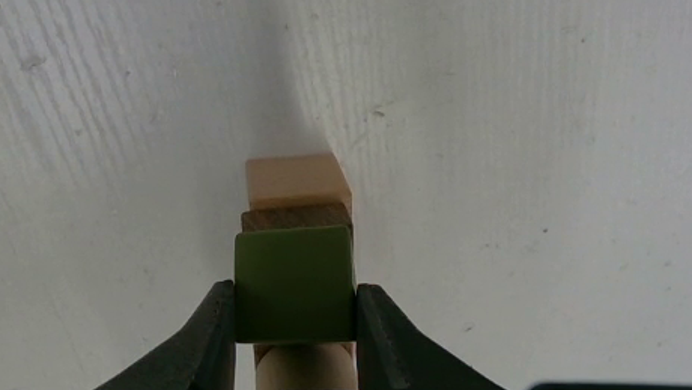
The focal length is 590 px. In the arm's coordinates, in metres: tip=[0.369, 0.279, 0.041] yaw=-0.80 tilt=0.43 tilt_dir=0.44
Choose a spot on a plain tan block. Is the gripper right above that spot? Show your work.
Plain tan block: at (282, 182)
Spot straight below the gripper: (302, 279)
Offset right in the image: about -0.001 m
Offset up in the image: about 0.009 m
Image right, in the arm's axes = (cos(yaw), sin(yaw)) = (cos(-0.80), sin(-0.80)) = (0.697, -0.717)
Image up, in the arm's axes = (-sin(yaw), cos(yaw)) = (0.717, 0.697)
Move = offset right * image right + offset up * image up = -0.001 * (0.697, -0.717) + 0.009 * (0.717, 0.697) = (0.006, 0.007) m
Goal = tip + move = (0.369, 0.279) + (0.006, 0.007) = (0.375, 0.286) m
Distance to move = sqrt(0.006^2 + 0.007^2) = 0.009 m
Lined up (within 0.02 m)? 0.009 < 0.02, so yes
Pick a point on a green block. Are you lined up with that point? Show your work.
Green block: at (294, 273)
Spot straight below the gripper: (302, 279)
Offset right in the image: about -0.002 m
Offset up in the image: about 0.004 m
Image right, in the arm's axes = (cos(yaw), sin(yaw)) = (cos(-0.80), sin(-0.80)) = (0.697, -0.717)
Image up, in the arm's axes = (-sin(yaw), cos(yaw)) = (0.717, 0.697)
Move = offset right * image right + offset up * image up = -0.002 * (0.697, -0.717) + 0.004 * (0.717, 0.697) = (0.001, 0.004) m
Goal = tip + move = (0.369, 0.279) + (0.001, 0.004) = (0.370, 0.283) m
Distance to move = sqrt(0.001^2 + 0.004^2) = 0.004 m
Lined up (within 0.02 m)? 0.004 < 0.02, so yes
